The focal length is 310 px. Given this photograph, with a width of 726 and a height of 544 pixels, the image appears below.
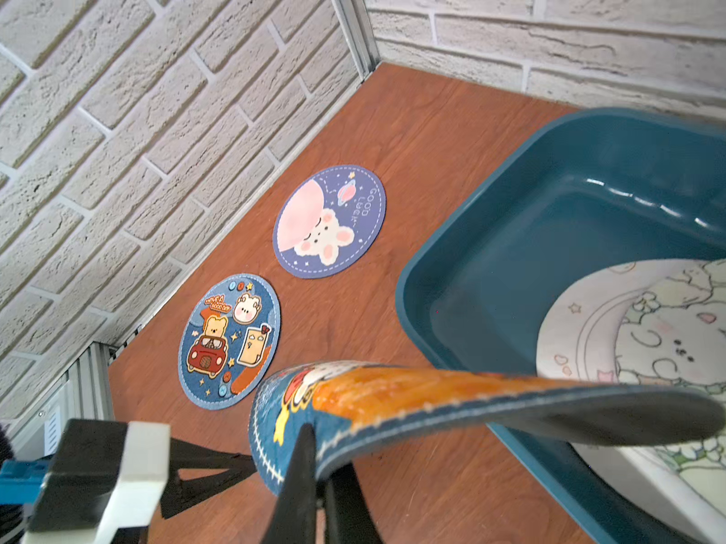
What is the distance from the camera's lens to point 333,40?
0.540 metres

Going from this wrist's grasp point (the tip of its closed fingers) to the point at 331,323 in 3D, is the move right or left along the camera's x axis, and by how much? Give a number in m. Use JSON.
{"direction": "left", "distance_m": 0.028}

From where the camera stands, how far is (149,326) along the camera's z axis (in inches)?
19.25

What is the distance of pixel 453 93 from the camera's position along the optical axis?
43.9 cm

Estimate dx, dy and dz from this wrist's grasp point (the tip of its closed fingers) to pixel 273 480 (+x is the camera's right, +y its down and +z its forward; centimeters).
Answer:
(-1.9, 1.6, 0.6)

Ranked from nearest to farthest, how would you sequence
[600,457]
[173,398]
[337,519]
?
[337,519]
[600,457]
[173,398]

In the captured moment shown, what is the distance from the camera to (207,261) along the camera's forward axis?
500 millimetres

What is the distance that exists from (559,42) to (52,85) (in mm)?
591

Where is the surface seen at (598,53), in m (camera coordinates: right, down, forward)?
(0.236, -0.208, 0.341)

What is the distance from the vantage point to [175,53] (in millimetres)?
397

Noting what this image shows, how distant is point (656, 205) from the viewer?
296mm

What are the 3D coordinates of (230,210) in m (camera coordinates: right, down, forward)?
(-0.260, -0.113, 0.565)

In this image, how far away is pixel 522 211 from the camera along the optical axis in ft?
1.092

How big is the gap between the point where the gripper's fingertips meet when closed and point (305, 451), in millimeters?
15

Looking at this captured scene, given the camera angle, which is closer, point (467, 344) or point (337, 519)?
point (337, 519)

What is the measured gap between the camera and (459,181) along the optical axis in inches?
14.94

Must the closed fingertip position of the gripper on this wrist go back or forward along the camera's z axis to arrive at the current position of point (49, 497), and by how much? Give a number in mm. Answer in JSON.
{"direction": "forward", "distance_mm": 27}

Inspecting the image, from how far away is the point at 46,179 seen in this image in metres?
0.365

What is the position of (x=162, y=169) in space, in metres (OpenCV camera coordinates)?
(-0.325, -0.155, 0.454)

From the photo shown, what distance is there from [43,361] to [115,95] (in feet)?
1.503

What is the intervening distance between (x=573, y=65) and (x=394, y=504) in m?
0.459

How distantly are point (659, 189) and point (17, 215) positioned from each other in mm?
731

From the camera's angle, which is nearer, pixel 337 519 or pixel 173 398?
pixel 337 519

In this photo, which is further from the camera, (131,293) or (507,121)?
(131,293)

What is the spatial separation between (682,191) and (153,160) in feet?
2.020

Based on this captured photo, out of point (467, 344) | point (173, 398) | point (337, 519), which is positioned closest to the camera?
point (337, 519)

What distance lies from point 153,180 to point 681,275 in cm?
62.4
